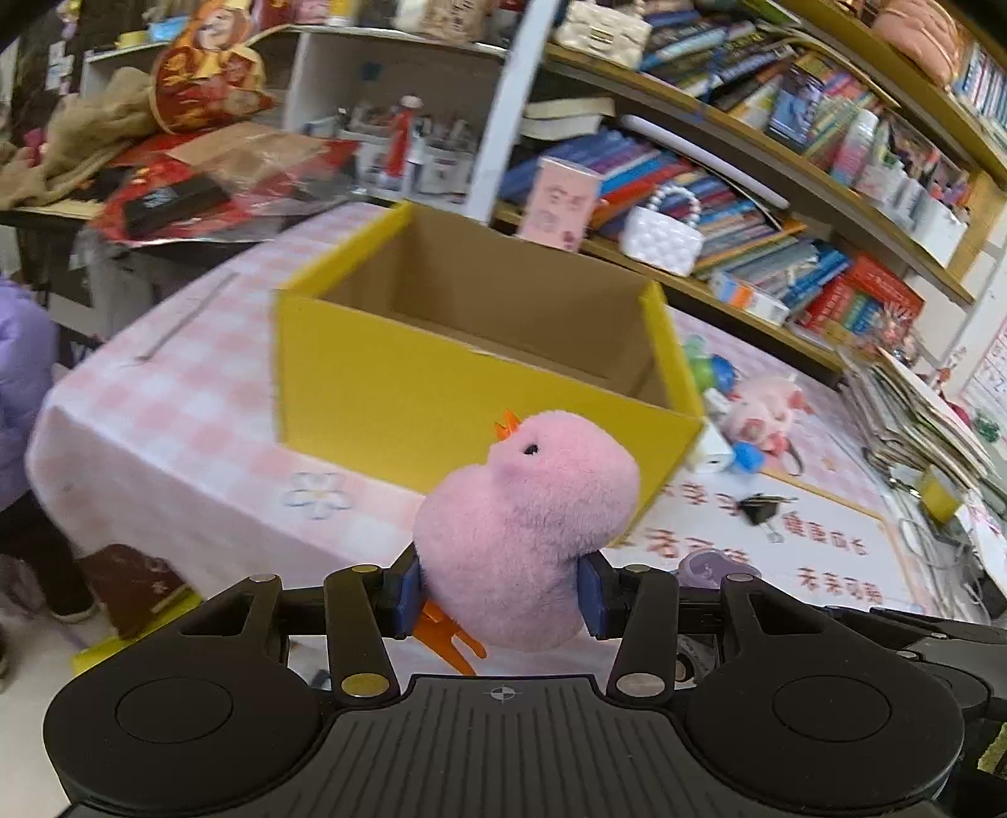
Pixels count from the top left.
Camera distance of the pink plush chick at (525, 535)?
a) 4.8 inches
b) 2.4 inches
a

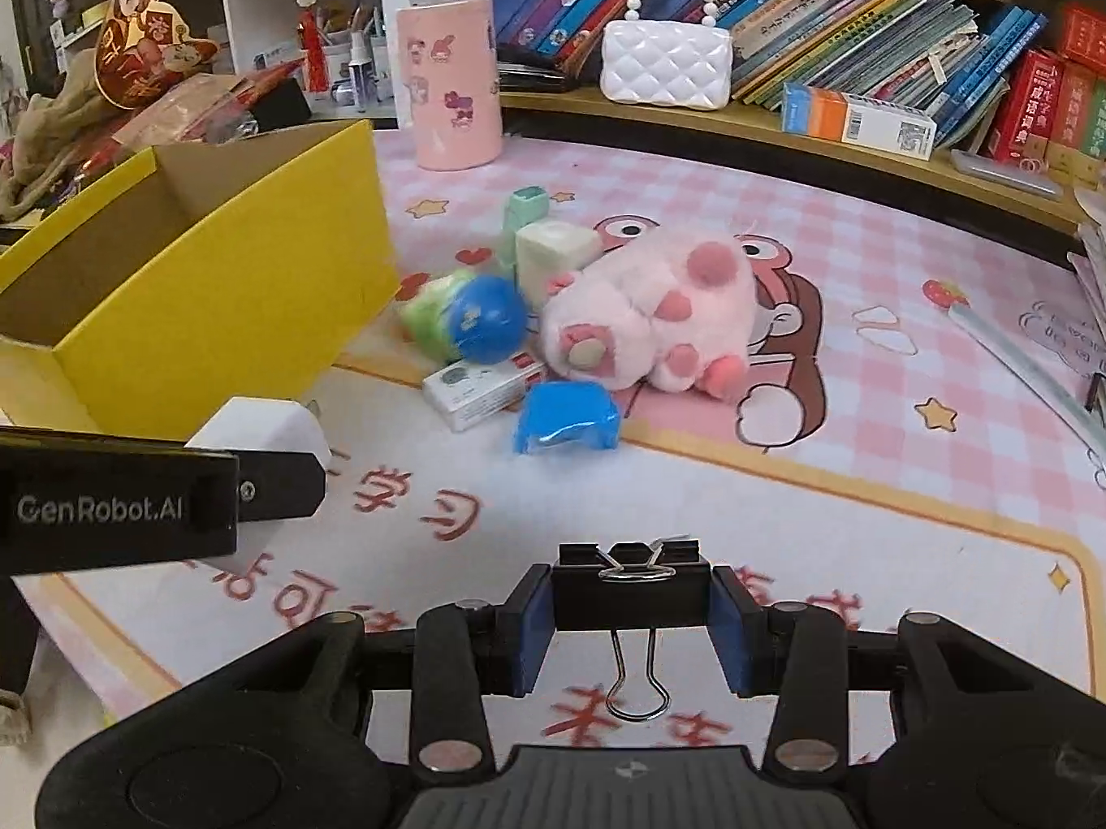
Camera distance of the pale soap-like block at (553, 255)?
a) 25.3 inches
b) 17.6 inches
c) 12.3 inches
c

